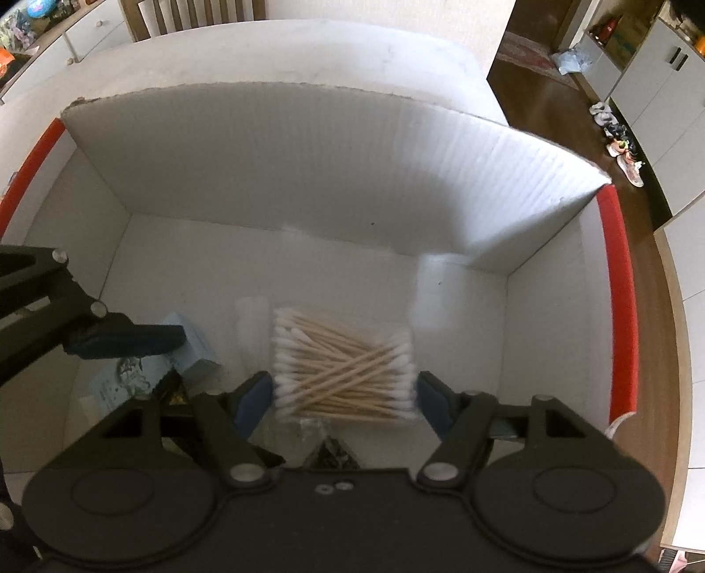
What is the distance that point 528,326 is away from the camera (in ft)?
0.459

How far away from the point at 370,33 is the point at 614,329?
345 millimetres

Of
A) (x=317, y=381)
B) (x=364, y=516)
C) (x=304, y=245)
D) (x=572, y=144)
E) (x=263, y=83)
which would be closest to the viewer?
(x=364, y=516)

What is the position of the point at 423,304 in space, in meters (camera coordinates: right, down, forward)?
(0.040, 0.001, 0.166)

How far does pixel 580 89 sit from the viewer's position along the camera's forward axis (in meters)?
1.352

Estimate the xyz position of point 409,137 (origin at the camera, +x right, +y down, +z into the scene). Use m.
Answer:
(0.022, -0.056, 0.102)

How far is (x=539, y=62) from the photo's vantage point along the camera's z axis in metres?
1.405

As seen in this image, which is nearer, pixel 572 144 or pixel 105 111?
pixel 105 111

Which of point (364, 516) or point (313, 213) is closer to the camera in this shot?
point (364, 516)

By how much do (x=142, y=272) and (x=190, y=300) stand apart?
41 mm

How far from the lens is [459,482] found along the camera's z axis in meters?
0.052

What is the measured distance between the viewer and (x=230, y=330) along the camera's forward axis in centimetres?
15.8

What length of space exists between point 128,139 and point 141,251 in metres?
0.076

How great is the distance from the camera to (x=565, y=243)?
116 millimetres

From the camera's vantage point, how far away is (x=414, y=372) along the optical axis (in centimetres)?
14.1

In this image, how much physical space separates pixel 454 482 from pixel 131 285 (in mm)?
189

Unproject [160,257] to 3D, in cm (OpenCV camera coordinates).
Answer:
(-10.8, -2.6, 17.0)

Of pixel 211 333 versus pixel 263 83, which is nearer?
pixel 263 83

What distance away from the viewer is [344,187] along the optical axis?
0.134 metres

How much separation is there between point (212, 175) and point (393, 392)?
128 mm

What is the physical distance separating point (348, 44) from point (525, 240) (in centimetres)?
26.2

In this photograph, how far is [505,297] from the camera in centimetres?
16.8

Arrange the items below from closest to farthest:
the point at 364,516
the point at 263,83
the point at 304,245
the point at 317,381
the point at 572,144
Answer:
the point at 364,516
the point at 263,83
the point at 317,381
the point at 304,245
the point at 572,144
